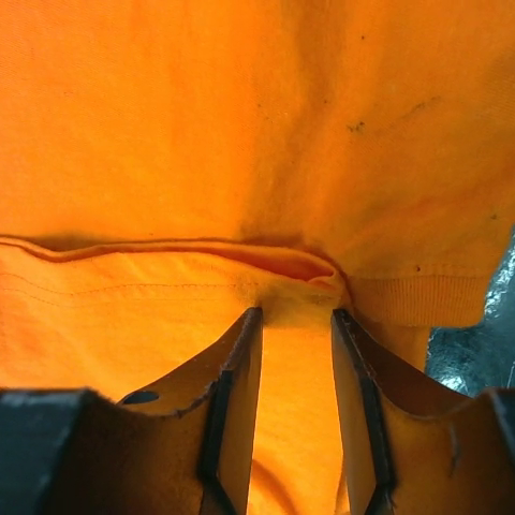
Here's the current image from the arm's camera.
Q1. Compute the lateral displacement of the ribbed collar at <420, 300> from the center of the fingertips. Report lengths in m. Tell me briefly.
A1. Around 0.039 metres right.

